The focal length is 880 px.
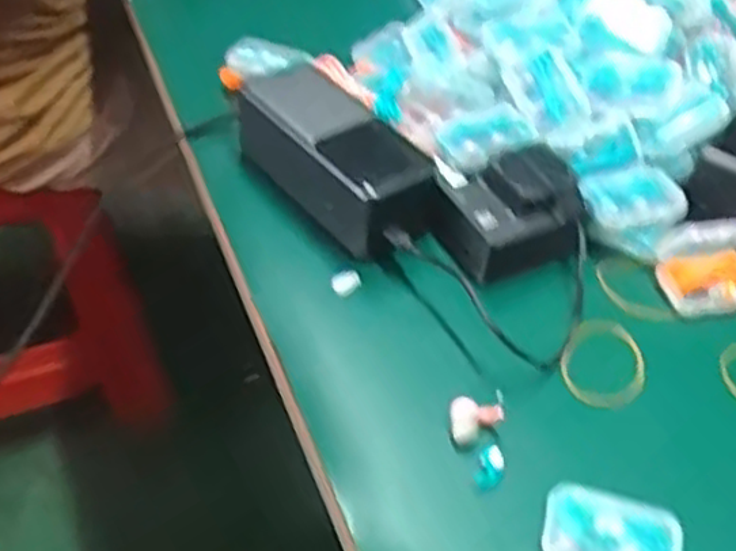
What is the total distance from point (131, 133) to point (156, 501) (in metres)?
0.526

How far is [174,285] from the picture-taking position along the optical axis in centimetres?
109.4

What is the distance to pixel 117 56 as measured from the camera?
78.7 centimetres

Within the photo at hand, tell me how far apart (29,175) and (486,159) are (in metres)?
0.539

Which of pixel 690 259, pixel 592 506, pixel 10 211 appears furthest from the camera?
pixel 10 211

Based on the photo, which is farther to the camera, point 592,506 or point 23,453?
point 23,453

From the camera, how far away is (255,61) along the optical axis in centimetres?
54.8

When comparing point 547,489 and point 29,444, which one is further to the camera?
point 29,444

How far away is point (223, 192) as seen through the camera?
1.638ft

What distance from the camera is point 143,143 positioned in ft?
2.874

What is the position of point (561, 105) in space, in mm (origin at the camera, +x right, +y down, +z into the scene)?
(112, -99, 509)

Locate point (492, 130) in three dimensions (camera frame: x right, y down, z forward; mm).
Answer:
(71, -82, 500)

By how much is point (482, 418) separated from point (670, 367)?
11.1cm

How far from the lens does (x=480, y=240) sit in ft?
1.532

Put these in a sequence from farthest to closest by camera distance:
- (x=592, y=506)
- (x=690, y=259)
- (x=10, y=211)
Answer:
1. (x=10, y=211)
2. (x=690, y=259)
3. (x=592, y=506)

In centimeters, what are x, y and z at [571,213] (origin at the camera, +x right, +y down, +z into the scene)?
(11.0, -3.4, 47.8)

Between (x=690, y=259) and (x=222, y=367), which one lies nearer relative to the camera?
(x=690, y=259)

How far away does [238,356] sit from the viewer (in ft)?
3.823

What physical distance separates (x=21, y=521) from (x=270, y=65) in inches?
34.93

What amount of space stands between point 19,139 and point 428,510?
1.964 feet

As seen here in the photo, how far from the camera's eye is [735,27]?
60.8 centimetres

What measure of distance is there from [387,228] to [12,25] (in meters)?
0.469

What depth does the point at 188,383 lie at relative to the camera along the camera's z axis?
3.847 feet
